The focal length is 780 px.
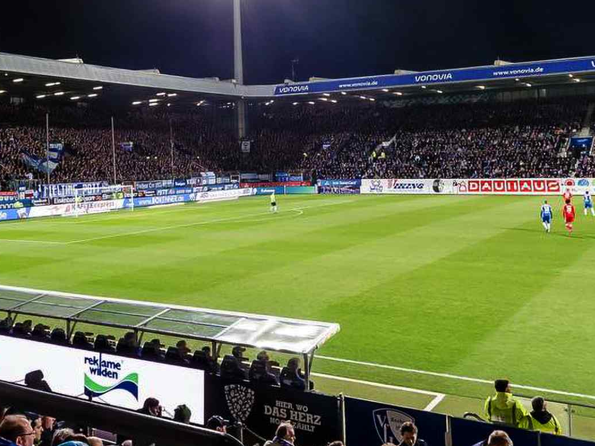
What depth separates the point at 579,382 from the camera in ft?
43.6

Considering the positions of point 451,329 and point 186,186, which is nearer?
point 451,329

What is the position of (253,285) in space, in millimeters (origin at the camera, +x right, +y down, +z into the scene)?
(-1300, 1806, 22526)

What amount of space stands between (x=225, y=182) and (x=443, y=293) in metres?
58.4

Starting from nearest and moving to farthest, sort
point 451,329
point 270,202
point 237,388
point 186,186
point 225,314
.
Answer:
point 237,388 → point 225,314 → point 451,329 → point 270,202 → point 186,186

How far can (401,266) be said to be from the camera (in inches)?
1011

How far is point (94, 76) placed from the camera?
60512mm

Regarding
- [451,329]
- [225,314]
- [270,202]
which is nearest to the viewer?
[225,314]

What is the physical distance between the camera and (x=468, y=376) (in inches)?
539

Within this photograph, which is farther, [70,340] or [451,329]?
[451,329]

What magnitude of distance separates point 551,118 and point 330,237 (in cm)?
5092

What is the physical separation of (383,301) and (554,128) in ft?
204

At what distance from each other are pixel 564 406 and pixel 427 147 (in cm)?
7059

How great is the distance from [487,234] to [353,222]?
9.07m

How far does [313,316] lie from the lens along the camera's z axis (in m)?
18.3

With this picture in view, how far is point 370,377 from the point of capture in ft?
45.7

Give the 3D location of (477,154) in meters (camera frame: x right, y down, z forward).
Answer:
(17.01, -6.57, 76.07)

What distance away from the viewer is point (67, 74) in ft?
192

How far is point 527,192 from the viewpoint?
6429 cm

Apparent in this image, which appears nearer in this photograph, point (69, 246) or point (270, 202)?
point (69, 246)

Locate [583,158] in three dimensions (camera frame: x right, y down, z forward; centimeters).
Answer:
(2482, -562, 7046)

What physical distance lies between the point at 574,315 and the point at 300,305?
6.31 m

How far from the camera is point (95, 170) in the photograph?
224 feet
